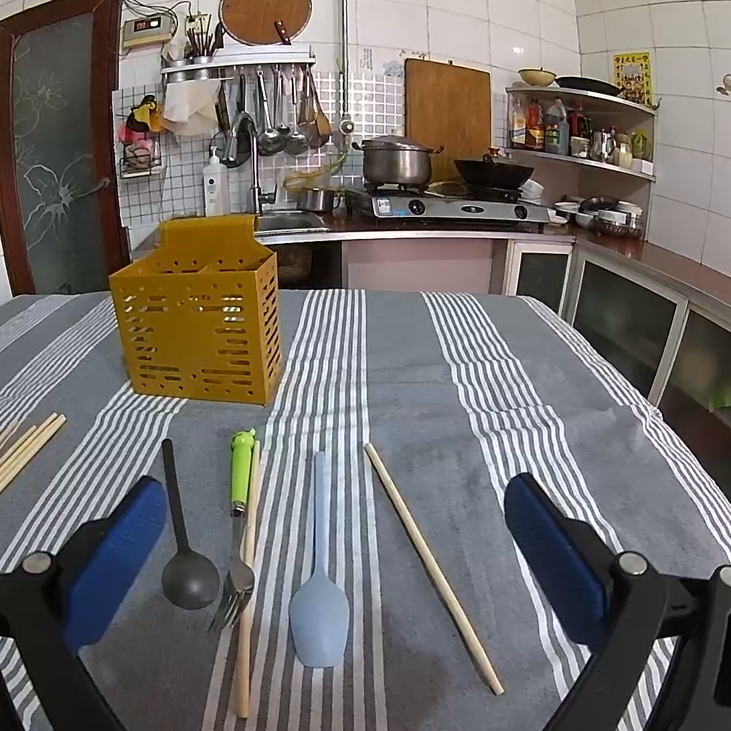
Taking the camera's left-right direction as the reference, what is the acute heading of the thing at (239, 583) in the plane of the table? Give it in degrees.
82
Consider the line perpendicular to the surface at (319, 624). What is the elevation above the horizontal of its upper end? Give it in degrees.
83
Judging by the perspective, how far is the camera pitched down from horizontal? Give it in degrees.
29
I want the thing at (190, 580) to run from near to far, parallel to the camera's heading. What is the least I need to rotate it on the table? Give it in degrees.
33
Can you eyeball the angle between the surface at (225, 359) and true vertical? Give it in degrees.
1
